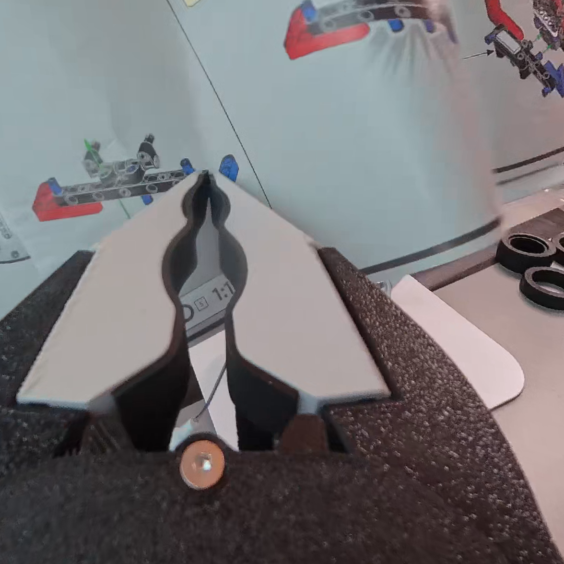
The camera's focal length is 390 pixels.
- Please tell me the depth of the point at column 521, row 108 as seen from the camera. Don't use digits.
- One hundred ninety-five millimetres
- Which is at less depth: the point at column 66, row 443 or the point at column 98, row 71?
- The point at column 66, row 443
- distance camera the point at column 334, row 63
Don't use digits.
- One hundred thirty-one millimetres
